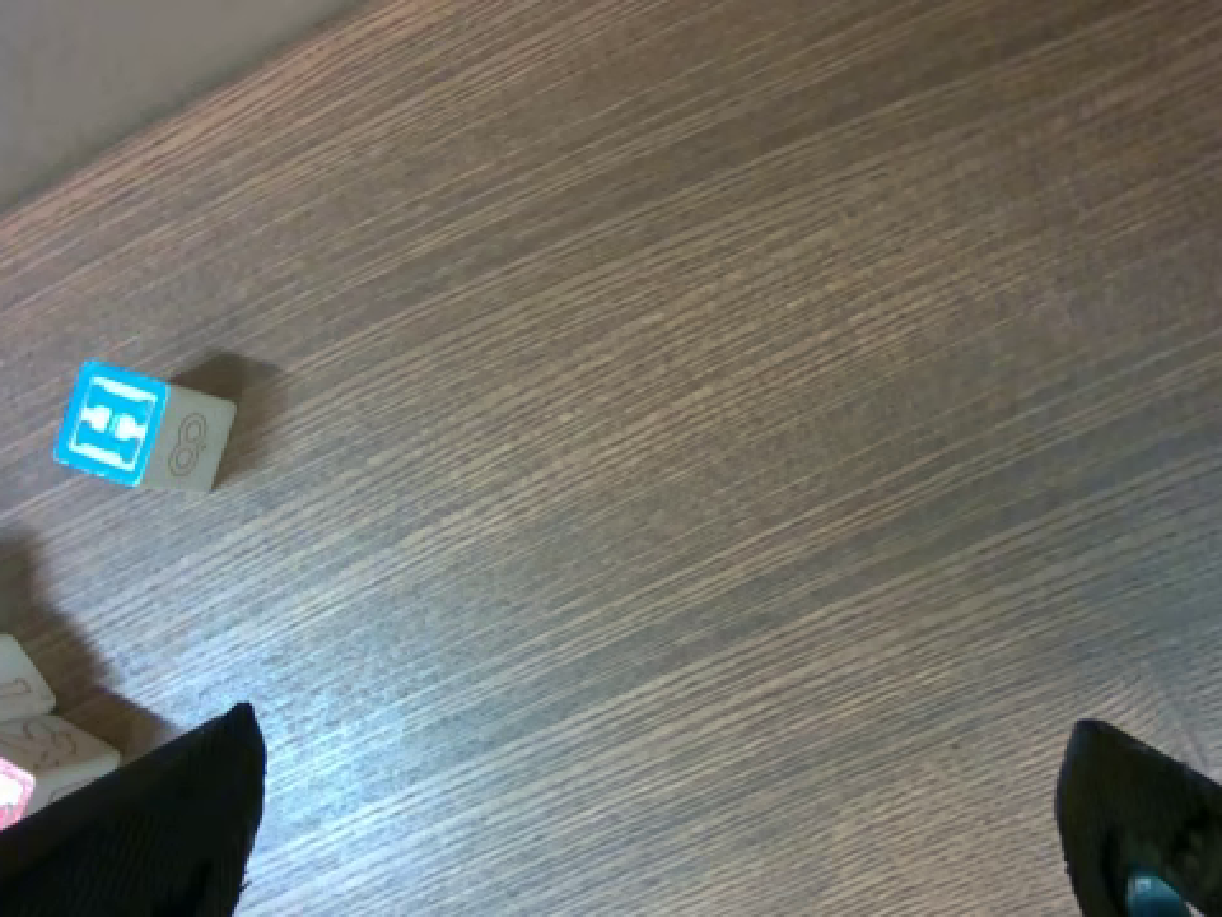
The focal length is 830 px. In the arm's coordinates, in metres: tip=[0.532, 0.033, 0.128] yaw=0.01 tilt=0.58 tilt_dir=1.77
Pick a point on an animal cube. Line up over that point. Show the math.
Animal cube: at (146, 429)
Where the gripper would land: (724, 653)
Error right in the image ≈ -0.158 m
Error up in the image ≈ 0.061 m
Image right, in the arm's axes = (cos(yaw), sin(yaw)) = (cos(0.01), sin(0.01)) = (1.000, 0.010)
Image up, in the arm's axes = (-sin(yaw), cos(yaw)) = (-0.010, 1.000)
Move = error right × image right + error up × image up = -0.158 × (1.000, 0.010) + 0.061 × (-0.010, 1.000) = (-0.159, 0.059) m
New position = tip + move = (0.532, 0.033) + (-0.159, 0.059) = (0.373, 0.092) m
Distance to move = √((-0.159)² + 0.059²) = 0.170 m
Already lined up (within 0.02 m)? 0.170 ≥ 0.02, so no
